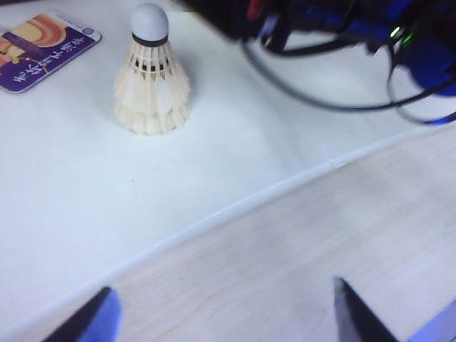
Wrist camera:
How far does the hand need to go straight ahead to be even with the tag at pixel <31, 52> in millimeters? 294
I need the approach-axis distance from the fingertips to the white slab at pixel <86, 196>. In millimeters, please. 172
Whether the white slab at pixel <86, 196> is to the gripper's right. No
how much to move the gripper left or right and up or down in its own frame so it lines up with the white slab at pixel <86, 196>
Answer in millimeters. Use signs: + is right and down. [-127, 103]
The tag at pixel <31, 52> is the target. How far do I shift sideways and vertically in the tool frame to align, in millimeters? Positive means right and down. [-212, 27]
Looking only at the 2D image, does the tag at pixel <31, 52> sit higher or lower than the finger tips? Higher
